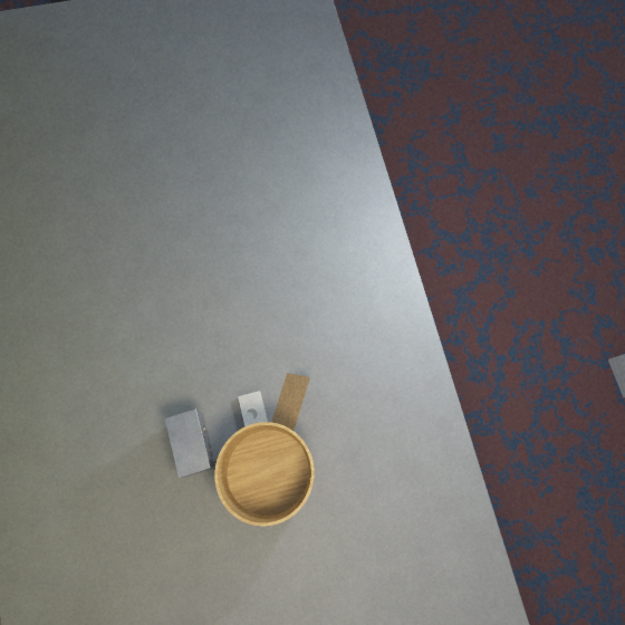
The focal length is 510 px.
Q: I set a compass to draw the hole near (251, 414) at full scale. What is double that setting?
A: Approx. 0.9 inches.
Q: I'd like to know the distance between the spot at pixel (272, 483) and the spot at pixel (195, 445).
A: Approx. 6.7 inches.
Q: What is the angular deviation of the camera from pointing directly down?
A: Approx. 17 deg.
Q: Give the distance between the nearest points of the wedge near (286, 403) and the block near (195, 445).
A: Approx. 4.8 inches.
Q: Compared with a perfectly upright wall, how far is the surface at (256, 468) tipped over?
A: Approx. 90 deg.
